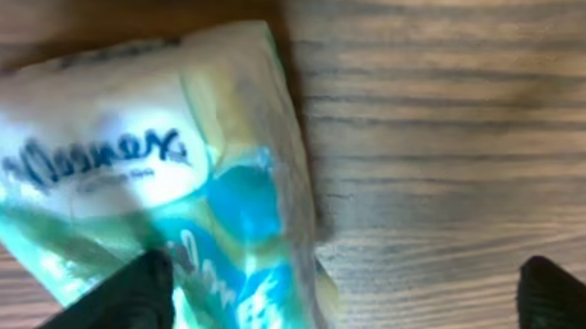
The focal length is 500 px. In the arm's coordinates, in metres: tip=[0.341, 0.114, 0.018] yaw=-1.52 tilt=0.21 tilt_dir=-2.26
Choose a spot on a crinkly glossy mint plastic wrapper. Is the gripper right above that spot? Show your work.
Crinkly glossy mint plastic wrapper: at (124, 153)
Going straight down, the gripper lands at: (341, 190)
Offset right in the image ≈ -0.036 m
Offset up in the image ≈ 0.031 m
Image right, in the arm's axes = (cos(yaw), sin(yaw)) = (cos(-1.52), sin(-1.52)) = (0.051, -0.999)
Image up, in the arm's axes = (-sin(yaw), cos(yaw)) = (0.999, 0.051)
Move = offset right × image right + offset up × image up = -0.036 × (0.051, -0.999) + 0.031 × (0.999, 0.051) = (0.029, 0.038) m
New position = tip + move = (0.341, 0.114) + (0.029, 0.038) = (0.370, 0.152) m
Distance to move = √(0.029² + 0.038²) = 0.048 m
Lined up (within 0.02 m)? 0.048 ≥ 0.02, so no
